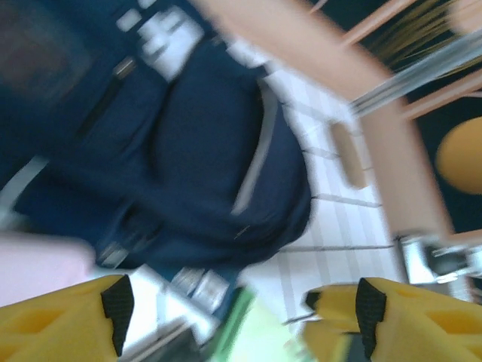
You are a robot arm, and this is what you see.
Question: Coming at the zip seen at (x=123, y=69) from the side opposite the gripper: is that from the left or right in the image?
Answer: left

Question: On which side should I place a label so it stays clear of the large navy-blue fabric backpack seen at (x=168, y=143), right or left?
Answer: right

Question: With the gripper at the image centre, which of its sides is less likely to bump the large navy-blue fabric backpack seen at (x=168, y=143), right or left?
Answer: right

